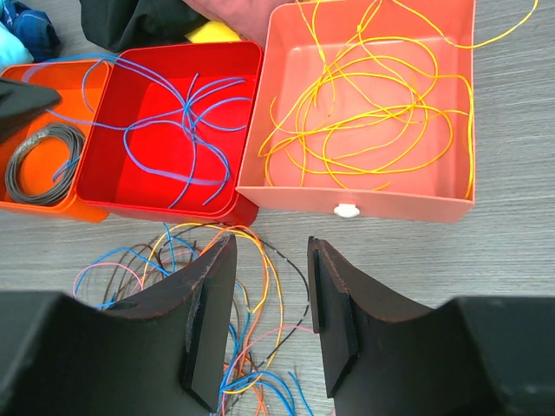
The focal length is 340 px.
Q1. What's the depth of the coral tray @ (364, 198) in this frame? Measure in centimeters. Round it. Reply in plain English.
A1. From where the picture was taken, the coral tray @ (364, 198) is about 26 cm away.

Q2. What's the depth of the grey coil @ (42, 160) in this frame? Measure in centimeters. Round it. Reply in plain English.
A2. From where the picture was taken, the grey coil @ (42, 160) is about 45 cm away.

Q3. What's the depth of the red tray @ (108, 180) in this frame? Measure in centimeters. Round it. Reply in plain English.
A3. From where the picture was taken, the red tray @ (108, 180) is about 39 cm away.

